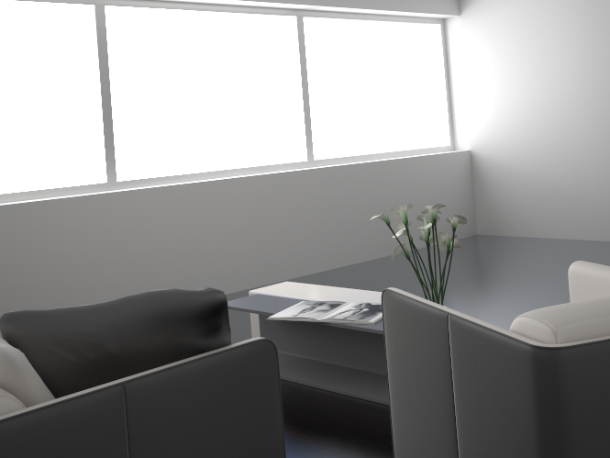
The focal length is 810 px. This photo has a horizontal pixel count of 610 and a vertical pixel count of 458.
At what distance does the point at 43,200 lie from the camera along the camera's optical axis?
5231 millimetres

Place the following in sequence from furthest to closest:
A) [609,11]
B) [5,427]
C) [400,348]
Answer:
[609,11]
[400,348]
[5,427]

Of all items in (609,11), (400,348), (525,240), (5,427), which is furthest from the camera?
(525,240)

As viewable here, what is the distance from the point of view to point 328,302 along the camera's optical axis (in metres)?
4.08

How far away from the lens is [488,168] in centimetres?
818

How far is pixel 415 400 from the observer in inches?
99.0

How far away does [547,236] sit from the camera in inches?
308

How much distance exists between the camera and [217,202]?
243 inches

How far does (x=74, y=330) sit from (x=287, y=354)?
2.49 m

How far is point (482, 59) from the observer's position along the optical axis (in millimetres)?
8016

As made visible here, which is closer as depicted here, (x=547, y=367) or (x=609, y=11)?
(x=547, y=367)

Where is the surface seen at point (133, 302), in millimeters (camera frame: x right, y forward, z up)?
(-415, 1995, -174)

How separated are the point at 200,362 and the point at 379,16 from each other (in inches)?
243

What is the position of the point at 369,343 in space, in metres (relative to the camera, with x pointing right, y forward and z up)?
(0.31, 3.98, -0.54)

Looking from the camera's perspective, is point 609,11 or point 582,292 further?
point 609,11

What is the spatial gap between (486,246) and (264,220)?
7.57ft

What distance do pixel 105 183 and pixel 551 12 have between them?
4410 mm

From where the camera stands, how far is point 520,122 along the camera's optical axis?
308 inches

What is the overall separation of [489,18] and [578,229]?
2.22 m

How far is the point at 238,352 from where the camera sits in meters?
2.07

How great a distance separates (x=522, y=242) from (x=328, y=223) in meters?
1.96

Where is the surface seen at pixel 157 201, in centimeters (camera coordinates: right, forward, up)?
(-106, 581, 20)

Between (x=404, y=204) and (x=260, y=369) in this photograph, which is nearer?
(x=260, y=369)
